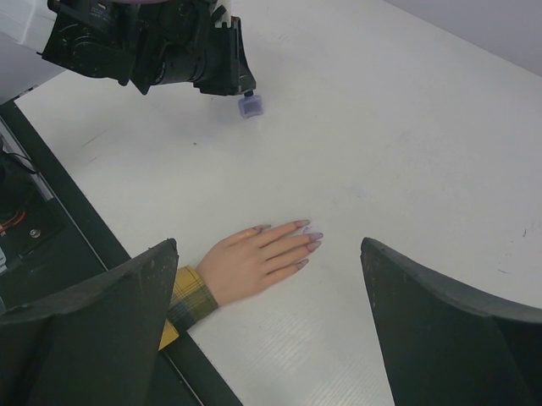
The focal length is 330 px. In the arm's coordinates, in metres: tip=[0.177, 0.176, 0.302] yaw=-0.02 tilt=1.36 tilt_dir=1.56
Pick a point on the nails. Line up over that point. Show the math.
Nails: at (313, 236)
Spot straight below the gripper: (288, 330)
Gap right in the picture ~ 0.039 m
Gap up in the picture ~ 0.122 m
Picture right, in the arm's axes = (cos(yaw), sin(yaw)) = (cos(-0.02), sin(-0.02)) = (1.000, -0.020)
Picture up, in the arm's axes = (-sin(yaw), cos(yaw)) = (0.020, 1.000)
Move = gap right * picture right + gap up * picture up = 0.039 * (1.000, -0.020) + 0.122 * (0.020, 1.000) = (0.041, 0.121) m
Goal = tip + move = (0.177, 0.176) + (0.041, 0.121) = (0.218, 0.297) m
Distance to move = sqrt(0.041**2 + 0.121**2) = 0.128 m
Lined up before the move (within 0.02 m)? 0.128 >= 0.02, so no
